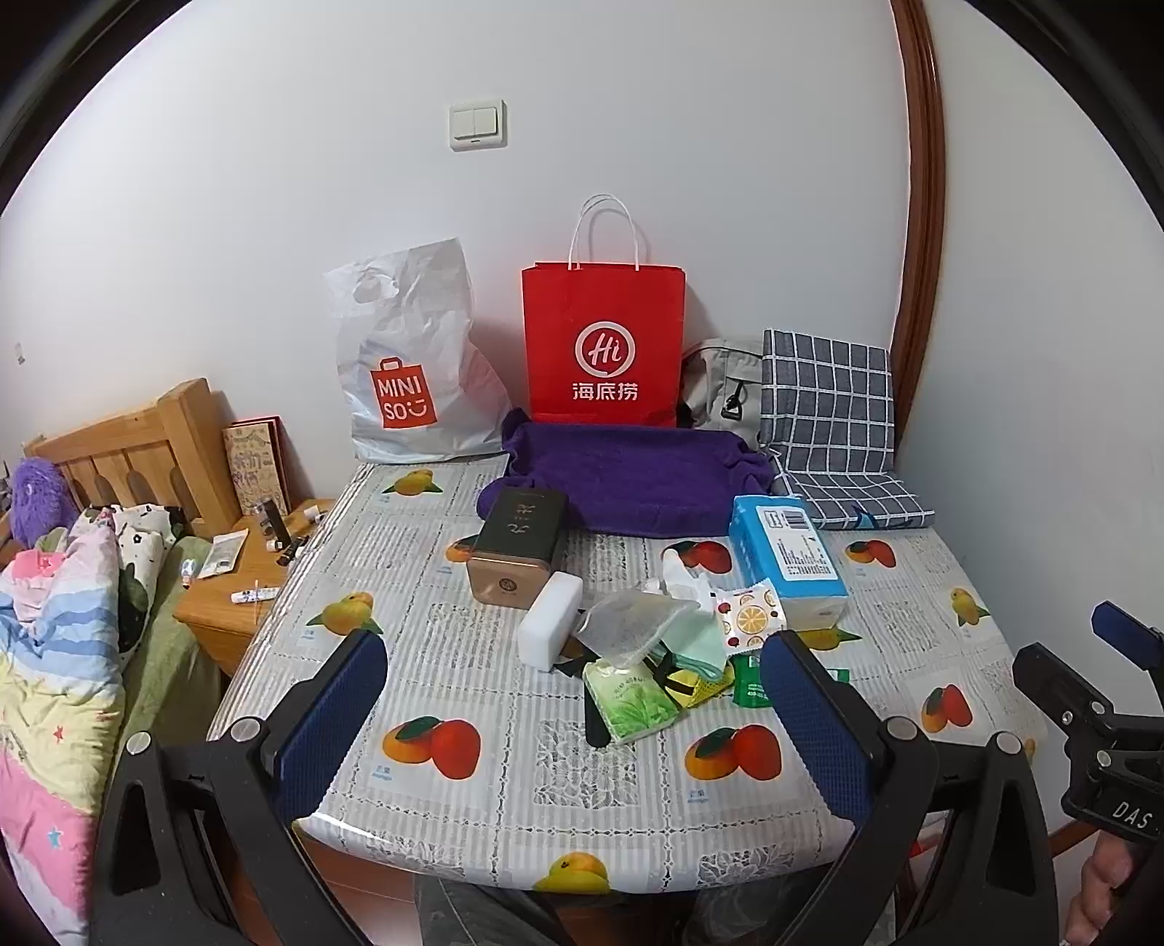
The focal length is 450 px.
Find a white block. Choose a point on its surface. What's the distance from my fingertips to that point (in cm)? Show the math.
Where the fingertips would meet: pixel (573, 622), depth ≈ 13.1 cm
White block: pixel (550, 630), depth ≈ 35.6 cm
Ahead = object depth − fingertip depth = 35.6 − 13.1 = 22.5 cm
Right of the fingertips ≈ -2.0 cm
Down from the fingertips ≈ 6.7 cm
Straight-line distance = √(ahead² + right² + down²) = √(22.5² + (-2.0)² + 6.7²) = 23.6 cm
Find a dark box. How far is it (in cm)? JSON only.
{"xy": [517, 546], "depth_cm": 42.1}
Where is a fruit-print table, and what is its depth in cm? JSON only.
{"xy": [466, 641], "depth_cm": 40.5}
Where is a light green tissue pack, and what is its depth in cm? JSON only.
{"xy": [630, 699], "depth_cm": 32.3}
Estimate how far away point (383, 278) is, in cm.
46.2
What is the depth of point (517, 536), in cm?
43.1
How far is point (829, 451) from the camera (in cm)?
61.7
